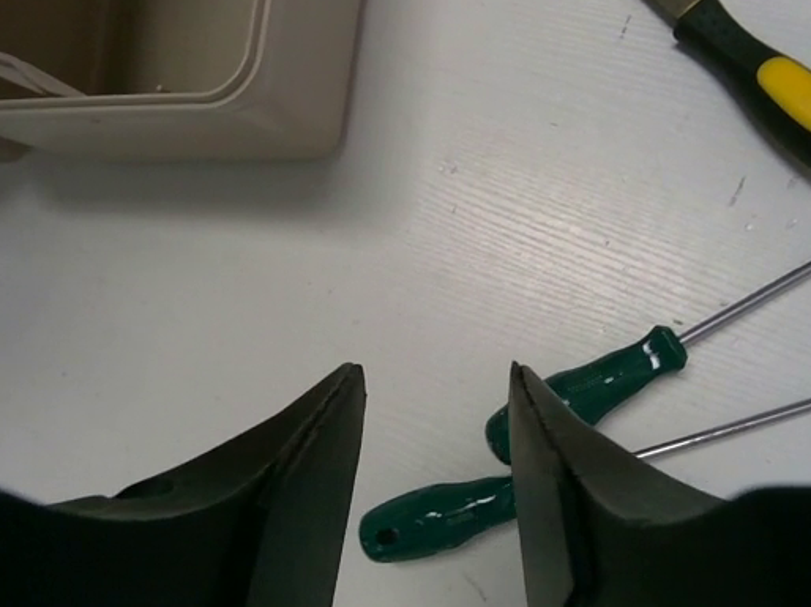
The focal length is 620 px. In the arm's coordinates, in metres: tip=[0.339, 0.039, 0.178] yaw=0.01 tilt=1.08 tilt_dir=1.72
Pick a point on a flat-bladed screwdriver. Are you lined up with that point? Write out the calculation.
Flat-bladed screwdriver: pixel (429, 519)
Spot straight below the gripper: (532, 401)
Gap right in the image: about -0.044 m
Gap up in the image: about -0.055 m
Image right, in the arm's axes = (cos(yaw), sin(yaw)) = (cos(0.01), sin(0.01)) = (1.000, 0.010)
Image up, in the arm's axes = (-sin(yaw), cos(yaw)) = (-0.010, 1.000)
Move = gap right * image right + gap up * image up = -0.044 * (1.000, 0.010) + (-0.055) * (-0.010, 1.000) = (-0.043, -0.055) m
New position = tip + move = (0.339, 0.039) + (-0.043, -0.055) = (0.296, -0.016) m
Length of the move = sqrt((-0.043)^2 + (-0.055)^2) = 0.070 m
Lined up (within 0.02 m)? 0.070 >= 0.02, so no
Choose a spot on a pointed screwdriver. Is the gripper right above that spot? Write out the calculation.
Pointed screwdriver: pixel (587, 388)
Spot straight below the gripper: (532, 401)
Gap right in the image: about 0.029 m
Gap up in the image: about 0.005 m
Image right, in the arm's axes = (cos(yaw), sin(yaw)) = (cos(0.01), sin(0.01)) = (1.000, 0.010)
Image up, in the arm's axes = (-sin(yaw), cos(yaw)) = (-0.010, 1.000)
Move = gap right * image right + gap up * image up = 0.029 * (1.000, 0.010) + 0.005 * (-0.010, 1.000) = (0.029, 0.005) m
New position = tip + move = (0.339, 0.039) + (0.029, 0.005) = (0.368, 0.044) m
Length of the move = sqrt(0.029^2 + 0.005^2) = 0.029 m
Lined up (within 0.02 m)? 0.029 >= 0.02, so no
